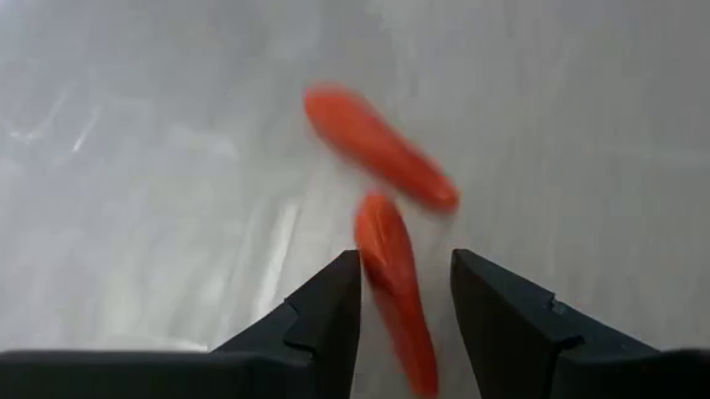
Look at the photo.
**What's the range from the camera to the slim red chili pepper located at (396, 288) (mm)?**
around 114 millimetres

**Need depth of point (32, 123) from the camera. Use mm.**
around 137 millimetres

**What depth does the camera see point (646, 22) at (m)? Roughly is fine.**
around 0.15 metres

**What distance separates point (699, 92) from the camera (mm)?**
around 140 millimetres

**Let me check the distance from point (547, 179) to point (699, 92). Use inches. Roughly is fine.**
around 3 inches

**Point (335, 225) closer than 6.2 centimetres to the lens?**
no

